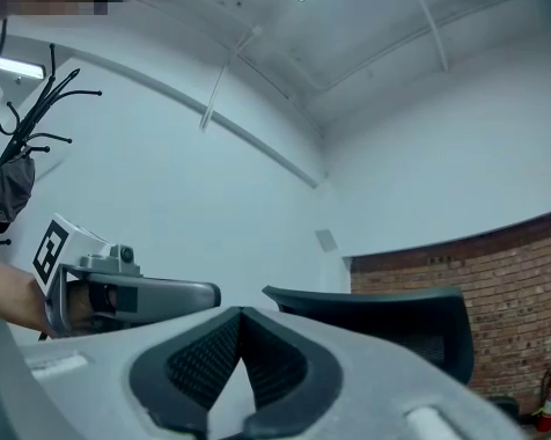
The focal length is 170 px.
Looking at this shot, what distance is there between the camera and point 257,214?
124.7cm

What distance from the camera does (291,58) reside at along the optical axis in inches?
63.20

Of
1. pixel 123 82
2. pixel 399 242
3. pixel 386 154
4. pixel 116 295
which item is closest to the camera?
pixel 116 295

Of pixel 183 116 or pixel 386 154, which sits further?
pixel 386 154

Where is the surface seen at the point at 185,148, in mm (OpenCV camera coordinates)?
(-542, -446, 939)

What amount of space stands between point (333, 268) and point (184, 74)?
2.125 m

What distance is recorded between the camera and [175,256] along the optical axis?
0.782m

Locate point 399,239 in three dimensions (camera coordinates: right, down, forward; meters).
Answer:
(1.087, 0.164, 1.408)

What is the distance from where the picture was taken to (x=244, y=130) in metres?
1.281

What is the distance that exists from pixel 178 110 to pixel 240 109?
0.539 m

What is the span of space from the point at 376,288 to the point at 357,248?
42.1cm

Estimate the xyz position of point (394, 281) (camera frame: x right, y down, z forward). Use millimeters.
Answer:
(1076, 544, 1423)

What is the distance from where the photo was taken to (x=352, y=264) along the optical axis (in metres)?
1.759

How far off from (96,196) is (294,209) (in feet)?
4.701

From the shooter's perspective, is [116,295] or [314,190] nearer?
[116,295]

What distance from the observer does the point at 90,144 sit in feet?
1.774

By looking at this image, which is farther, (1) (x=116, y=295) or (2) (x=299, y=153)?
(2) (x=299, y=153)

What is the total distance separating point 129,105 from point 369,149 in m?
2.213

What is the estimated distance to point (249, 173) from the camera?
1.282 metres

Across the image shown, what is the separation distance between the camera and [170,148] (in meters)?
0.868

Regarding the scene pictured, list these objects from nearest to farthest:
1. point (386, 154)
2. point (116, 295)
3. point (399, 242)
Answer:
point (116, 295) < point (399, 242) < point (386, 154)

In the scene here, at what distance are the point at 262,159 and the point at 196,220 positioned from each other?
31.83 inches

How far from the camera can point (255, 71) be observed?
162.6cm
